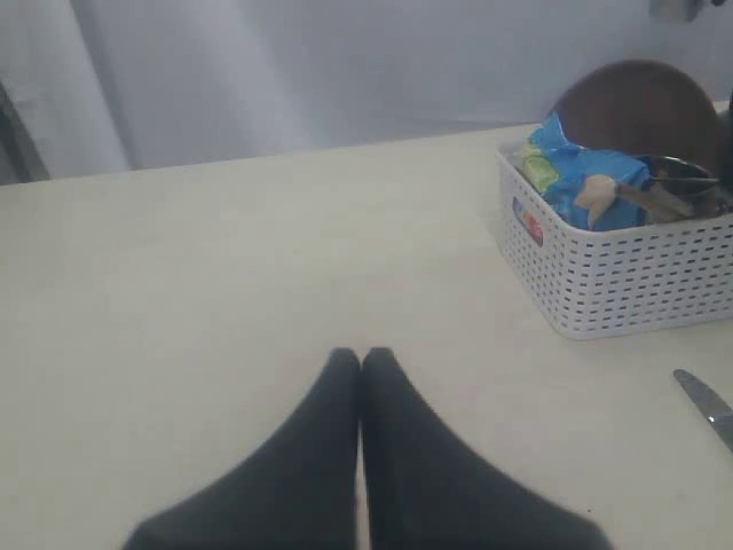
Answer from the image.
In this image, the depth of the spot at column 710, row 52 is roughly 28 in.
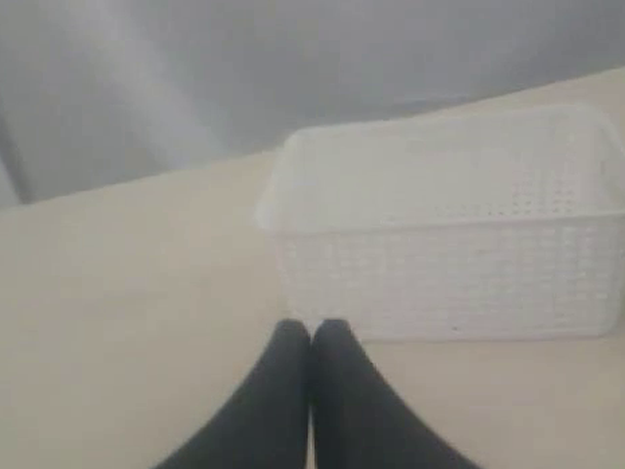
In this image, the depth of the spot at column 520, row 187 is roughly 19 in.
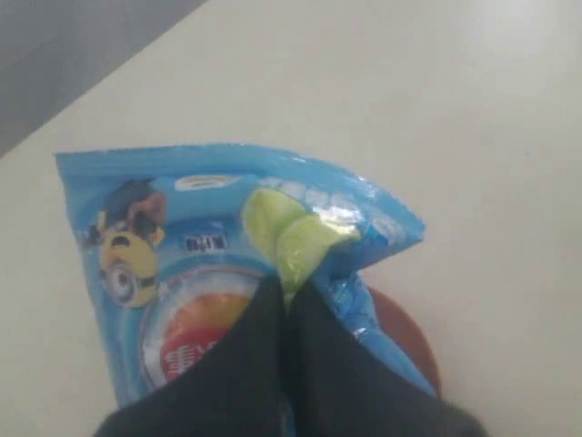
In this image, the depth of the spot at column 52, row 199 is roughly 17 in.
